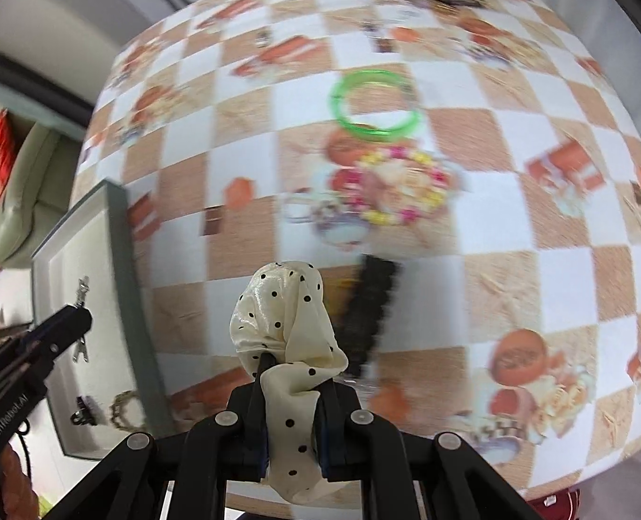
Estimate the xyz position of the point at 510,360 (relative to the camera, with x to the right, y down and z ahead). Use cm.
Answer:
(14.0, 6.7, 16.9)

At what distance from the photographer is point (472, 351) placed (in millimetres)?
177

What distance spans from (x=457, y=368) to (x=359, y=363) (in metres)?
0.07

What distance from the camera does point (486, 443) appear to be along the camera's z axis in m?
0.16

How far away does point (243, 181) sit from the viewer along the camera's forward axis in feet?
0.78

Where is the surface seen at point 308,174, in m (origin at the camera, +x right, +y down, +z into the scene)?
(-0.009, -0.069, 0.226)

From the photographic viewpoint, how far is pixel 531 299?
17.3 centimetres

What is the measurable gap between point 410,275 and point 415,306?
0.02 m

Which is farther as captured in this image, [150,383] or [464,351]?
[150,383]

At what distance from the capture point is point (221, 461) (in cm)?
5.7

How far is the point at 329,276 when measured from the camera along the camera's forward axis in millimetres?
208

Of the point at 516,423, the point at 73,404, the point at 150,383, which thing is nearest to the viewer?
the point at 516,423

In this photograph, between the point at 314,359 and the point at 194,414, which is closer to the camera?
the point at 314,359

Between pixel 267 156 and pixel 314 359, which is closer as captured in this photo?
pixel 314 359

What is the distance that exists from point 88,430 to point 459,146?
503 mm

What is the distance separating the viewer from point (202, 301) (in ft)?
0.74

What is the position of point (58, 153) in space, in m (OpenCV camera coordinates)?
(-0.955, -0.444, 0.702)

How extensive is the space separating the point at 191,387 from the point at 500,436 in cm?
25.8

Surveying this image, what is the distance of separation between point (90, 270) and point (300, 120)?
28.6 cm

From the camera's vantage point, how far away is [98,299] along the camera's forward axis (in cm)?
25.2

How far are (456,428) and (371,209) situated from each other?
0.17 m

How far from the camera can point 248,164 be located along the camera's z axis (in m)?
0.24

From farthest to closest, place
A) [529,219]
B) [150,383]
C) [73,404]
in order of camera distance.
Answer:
1. [73,404]
2. [150,383]
3. [529,219]
